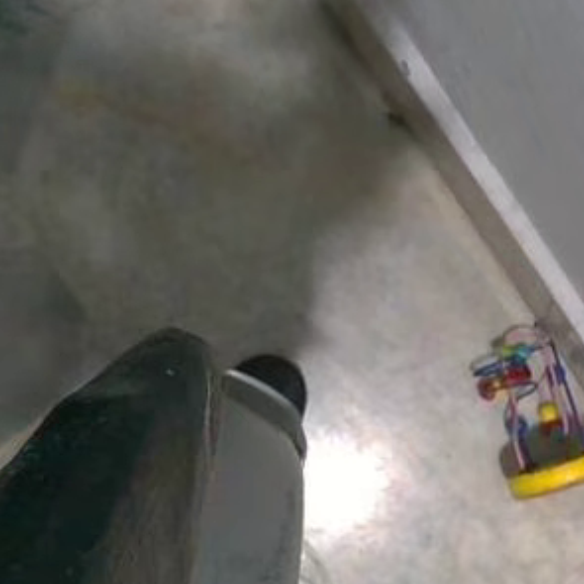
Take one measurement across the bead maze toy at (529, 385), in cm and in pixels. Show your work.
Real span ≈ 13.1 cm
Edges: (507, 332), (571, 485)
Span in the image = √((571 - 507)² + (485 - 332)²) = 166 px
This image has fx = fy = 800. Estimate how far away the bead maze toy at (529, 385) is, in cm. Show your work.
Distance = focal length · real span / span in the image = 800 · 13.1 / 166 = 63.1 cm
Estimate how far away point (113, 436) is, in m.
0.070
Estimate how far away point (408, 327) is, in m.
0.634
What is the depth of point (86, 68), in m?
0.628
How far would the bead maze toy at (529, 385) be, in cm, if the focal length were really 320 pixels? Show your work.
Distance = focal length · real span / span in the image = 320 · 13.1 / 166 = 25.3 cm
